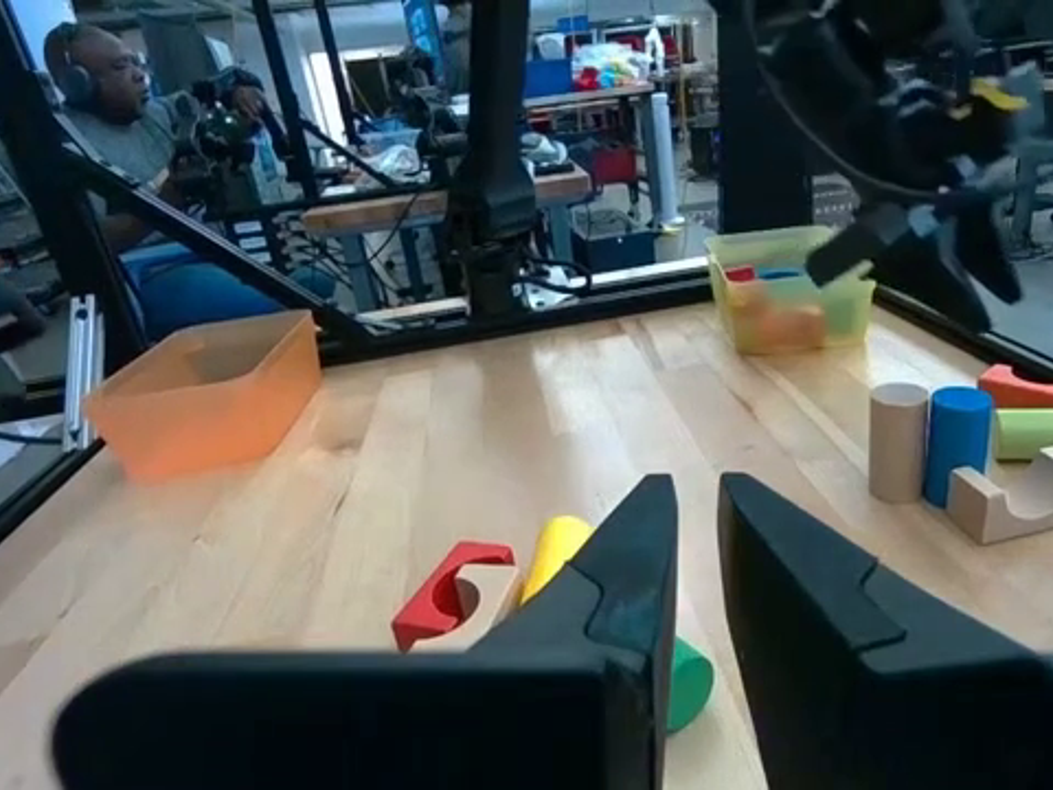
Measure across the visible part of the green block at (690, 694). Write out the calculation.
True size ≈ 2.9 cm
Opposite edges: (689, 722), (694, 648)
Apparent size = √((694 − 689)² + (722 − 648)²) = 74 px
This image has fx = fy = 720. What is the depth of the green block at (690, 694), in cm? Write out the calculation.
Depth = focal length × true size / apparent size = 720 × 2.9 / 74 = 28.2 cm
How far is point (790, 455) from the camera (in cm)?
45.7
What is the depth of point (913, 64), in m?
0.409
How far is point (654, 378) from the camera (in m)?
0.602
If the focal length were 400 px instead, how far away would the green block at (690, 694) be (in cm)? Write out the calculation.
Depth = focal length × true size / apparent size = 400 × 2.9 / 74 = 15.7 cm
